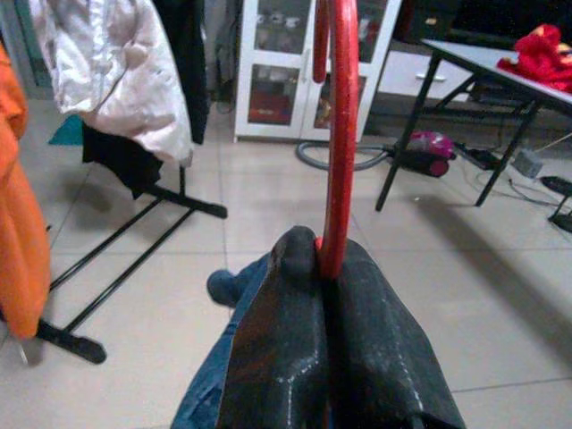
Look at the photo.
pixel x=343, y=228 further from lens than pixel x=51, y=70
Return JSON.
Answer: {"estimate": false}
Pick the farther one: pixel x=214, y=250 or pixel x=185, y=126. Return JSON.
Answer: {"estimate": "pixel x=214, y=250"}
Is pixel x=18, y=256 further back in the scene than pixel x=515, y=62? Return JSON.
Answer: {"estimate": false}
Pixel x=143, y=270 — depth (meters)? Return JSON.
Answer: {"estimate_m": 1.09}
How far is it from pixel x=214, y=250 over to pixel x=343, y=228 (meters)? Return JSON.
Answer: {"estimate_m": 1.16}
